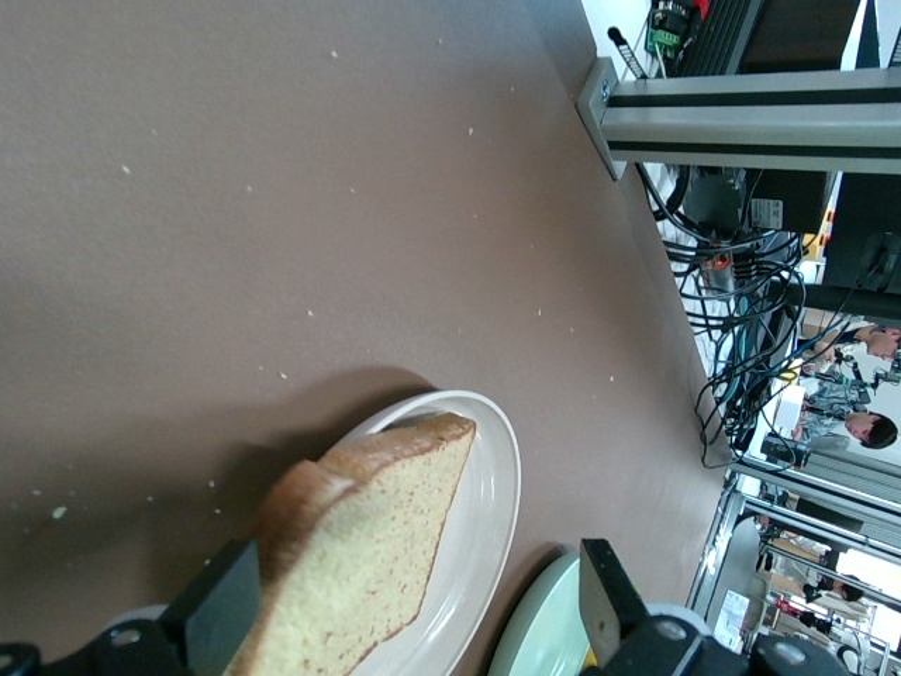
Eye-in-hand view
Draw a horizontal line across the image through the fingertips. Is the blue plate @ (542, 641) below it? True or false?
true

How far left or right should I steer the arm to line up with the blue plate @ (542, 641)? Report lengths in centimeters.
right: 9.3

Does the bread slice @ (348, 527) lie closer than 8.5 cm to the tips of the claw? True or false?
true

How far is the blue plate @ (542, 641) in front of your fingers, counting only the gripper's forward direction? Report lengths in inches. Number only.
13.0

